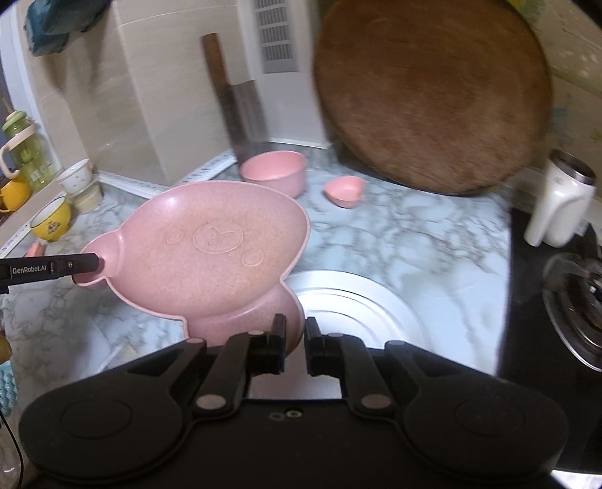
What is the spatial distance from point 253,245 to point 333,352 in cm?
14.5

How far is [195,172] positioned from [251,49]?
26.4cm

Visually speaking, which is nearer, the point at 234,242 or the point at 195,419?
the point at 195,419

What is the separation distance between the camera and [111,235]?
22.9cm

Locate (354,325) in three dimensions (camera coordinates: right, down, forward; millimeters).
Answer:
(61, 70, 272)

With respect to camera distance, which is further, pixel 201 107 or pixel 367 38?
pixel 201 107

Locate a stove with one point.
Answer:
(564,263)

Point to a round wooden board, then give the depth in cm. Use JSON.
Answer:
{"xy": [433, 90], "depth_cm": 31.8}

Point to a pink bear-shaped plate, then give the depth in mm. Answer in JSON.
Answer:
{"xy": [211, 248], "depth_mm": 233}

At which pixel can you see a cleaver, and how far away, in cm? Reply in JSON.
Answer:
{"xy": [241, 109], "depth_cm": 46.2}

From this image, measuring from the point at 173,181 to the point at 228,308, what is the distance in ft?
1.061

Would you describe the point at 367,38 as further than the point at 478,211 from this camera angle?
No

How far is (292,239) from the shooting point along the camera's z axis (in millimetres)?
211

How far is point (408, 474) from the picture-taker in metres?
0.035

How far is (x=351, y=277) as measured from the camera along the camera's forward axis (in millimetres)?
292

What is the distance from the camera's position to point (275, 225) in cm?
22.8

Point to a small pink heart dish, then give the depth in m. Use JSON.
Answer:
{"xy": [344, 190], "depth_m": 0.461}

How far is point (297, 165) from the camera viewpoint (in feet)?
1.592

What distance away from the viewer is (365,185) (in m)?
0.483

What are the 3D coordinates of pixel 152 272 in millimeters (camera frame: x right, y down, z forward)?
(-121, 14, 218)

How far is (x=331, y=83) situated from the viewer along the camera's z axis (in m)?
0.385

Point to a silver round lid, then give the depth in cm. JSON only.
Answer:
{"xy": [350, 305], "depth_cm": 28.3}

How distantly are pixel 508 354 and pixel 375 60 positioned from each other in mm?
419
